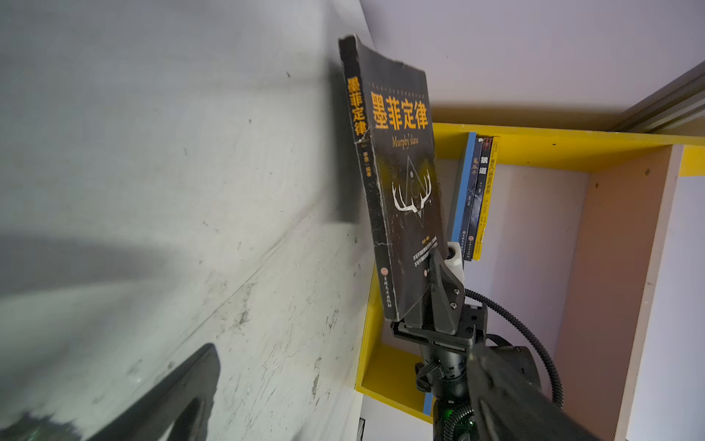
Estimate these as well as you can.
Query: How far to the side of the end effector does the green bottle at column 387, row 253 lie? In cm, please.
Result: not in the image
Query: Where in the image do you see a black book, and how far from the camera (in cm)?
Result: column 400, row 172, 23.2 centimeters
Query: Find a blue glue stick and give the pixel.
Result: no blue glue stick in view
